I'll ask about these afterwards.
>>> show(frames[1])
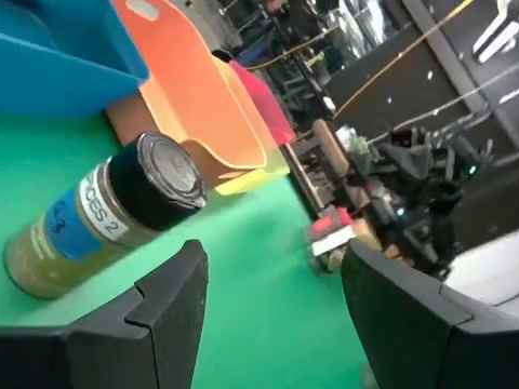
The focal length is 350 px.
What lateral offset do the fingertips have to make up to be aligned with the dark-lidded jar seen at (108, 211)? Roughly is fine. Probably 71 mm to the left.
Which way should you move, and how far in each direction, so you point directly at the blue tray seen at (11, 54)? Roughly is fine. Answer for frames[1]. Correction is 138 mm to the left and 64 mm up.
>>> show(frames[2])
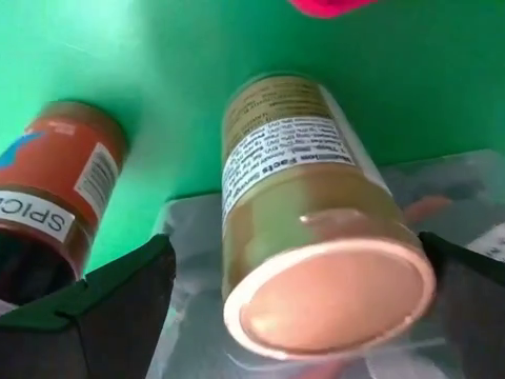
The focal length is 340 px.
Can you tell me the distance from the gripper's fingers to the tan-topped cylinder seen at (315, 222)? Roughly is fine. 32 mm from the fingertips.
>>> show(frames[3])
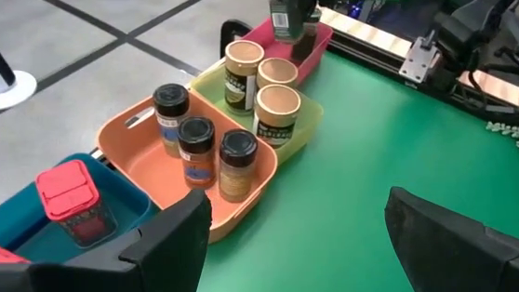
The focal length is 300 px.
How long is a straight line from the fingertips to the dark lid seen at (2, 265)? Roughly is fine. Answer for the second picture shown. It's 84 mm.
